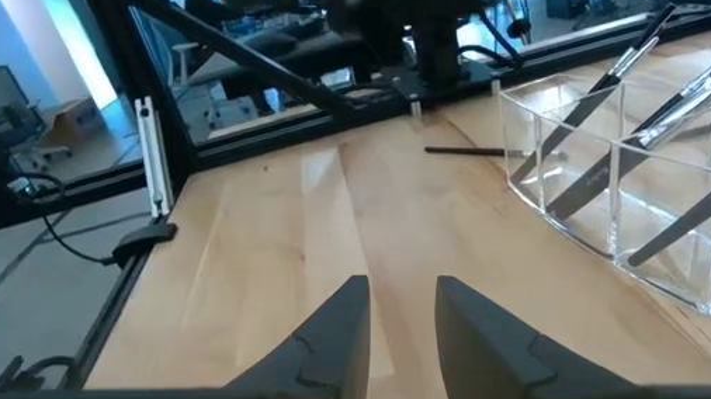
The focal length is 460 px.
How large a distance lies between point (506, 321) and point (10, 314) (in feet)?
8.43

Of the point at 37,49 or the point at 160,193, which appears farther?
the point at 37,49

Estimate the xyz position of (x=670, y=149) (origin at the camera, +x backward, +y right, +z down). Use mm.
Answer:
(-362, 254, -40)

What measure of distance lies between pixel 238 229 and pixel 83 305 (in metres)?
1.90

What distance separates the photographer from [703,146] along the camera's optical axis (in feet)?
1.17

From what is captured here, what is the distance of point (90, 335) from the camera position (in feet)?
1.10

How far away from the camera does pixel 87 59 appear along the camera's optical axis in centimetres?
483.3

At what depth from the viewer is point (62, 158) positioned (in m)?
3.99

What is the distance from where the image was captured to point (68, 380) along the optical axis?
0.970 feet

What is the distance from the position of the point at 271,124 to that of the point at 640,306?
50.7 cm

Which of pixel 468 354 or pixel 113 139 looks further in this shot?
pixel 113 139

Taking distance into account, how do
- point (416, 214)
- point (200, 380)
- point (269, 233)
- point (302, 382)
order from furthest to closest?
point (269, 233) > point (416, 214) > point (200, 380) > point (302, 382)

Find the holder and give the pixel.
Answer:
(634, 173)

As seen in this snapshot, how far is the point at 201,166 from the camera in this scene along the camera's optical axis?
1.952 ft

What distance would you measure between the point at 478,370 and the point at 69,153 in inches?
185.46

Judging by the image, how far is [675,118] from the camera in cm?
24.5

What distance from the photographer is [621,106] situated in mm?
453

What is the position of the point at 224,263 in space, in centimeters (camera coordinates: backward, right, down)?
(-38.0, -10.9, 5.3)
